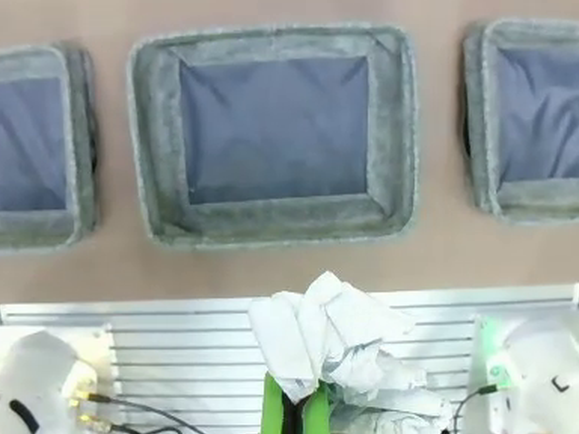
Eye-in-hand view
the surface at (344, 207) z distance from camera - 24.7 inches
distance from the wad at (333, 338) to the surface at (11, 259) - 24.9 inches
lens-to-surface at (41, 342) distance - 31.9 inches
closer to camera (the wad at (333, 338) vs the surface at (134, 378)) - the wad at (333, 338)
